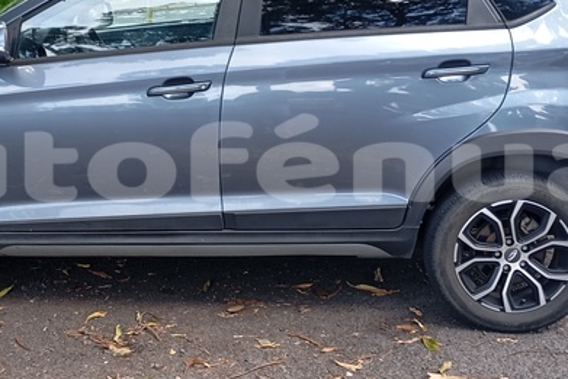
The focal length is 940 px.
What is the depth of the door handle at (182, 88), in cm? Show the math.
Endpoints: (147, 90), (210, 87)
True span ≈ 23.6 cm
Span in pixels = √((210 - 147)² + (90 - 87)²) = 63 px
Distance = focal length × true span / span in pixels = 940 × 23.6 / 63 = 352.1 cm
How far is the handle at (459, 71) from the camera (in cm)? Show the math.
Endpoints: (422, 73), (488, 71)
True span ≈ 24.0 cm
Span in pixels = √((488 - 422)² + (73 - 71)²) = 66 px
Distance = focal length × true span / span in pixels = 940 × 24.0 / 66 = 341.8 cm
